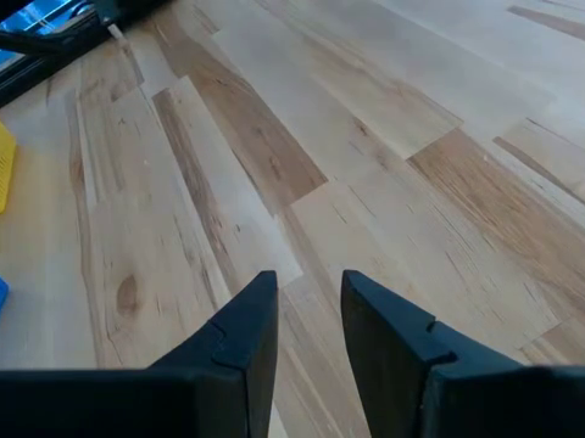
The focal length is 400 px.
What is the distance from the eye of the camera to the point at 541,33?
266 millimetres

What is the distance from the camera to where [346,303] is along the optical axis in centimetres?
9.9

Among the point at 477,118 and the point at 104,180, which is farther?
the point at 104,180

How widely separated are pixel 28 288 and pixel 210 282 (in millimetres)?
166

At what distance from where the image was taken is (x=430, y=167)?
0.24 metres

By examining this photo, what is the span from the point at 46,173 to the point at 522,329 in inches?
16.68

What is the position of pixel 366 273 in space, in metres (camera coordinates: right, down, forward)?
(0.039, 0.029, 0.212)

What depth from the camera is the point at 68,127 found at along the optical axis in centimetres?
43.4

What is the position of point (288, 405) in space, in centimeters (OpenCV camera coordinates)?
(-0.2, 8.8, 18.7)

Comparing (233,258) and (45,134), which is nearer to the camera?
(233,258)

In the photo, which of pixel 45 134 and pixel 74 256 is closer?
pixel 74 256

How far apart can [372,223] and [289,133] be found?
10.7 centimetres

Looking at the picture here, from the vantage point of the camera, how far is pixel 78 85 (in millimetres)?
488

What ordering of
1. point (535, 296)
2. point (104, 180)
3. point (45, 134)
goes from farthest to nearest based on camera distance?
point (45, 134) > point (104, 180) > point (535, 296)

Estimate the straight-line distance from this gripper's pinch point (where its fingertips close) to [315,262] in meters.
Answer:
0.12

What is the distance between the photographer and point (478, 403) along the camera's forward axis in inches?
1.88

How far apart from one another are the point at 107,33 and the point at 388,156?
0.48 metres

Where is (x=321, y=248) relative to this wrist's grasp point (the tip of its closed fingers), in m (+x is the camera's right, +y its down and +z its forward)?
(0.010, -0.002, 0.121)

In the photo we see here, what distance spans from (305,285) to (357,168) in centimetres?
8.4

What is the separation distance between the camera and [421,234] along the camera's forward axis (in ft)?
0.70

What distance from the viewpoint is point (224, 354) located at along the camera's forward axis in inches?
2.43

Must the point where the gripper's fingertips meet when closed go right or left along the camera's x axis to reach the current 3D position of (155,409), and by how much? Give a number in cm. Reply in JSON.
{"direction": "left", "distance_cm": 1.8}

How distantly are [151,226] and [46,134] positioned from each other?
0.842 ft

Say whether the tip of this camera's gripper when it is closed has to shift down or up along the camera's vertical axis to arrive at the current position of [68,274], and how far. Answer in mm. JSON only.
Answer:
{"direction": "down", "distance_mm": 23}

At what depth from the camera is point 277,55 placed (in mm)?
364

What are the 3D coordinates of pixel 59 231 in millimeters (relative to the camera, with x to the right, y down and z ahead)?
(-199, 11, 328)

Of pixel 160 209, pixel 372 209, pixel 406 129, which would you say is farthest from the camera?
pixel 160 209
